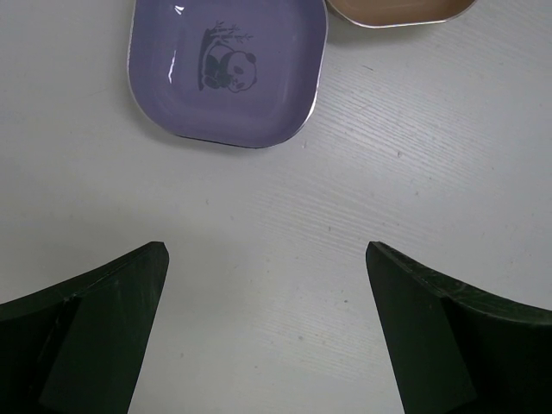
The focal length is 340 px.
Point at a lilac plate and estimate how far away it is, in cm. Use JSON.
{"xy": [225, 71], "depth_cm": 28.3}
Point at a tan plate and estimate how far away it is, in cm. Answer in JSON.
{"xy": [368, 13], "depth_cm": 28.5}
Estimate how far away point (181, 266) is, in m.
0.30
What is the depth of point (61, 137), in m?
0.28
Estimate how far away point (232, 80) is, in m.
0.28
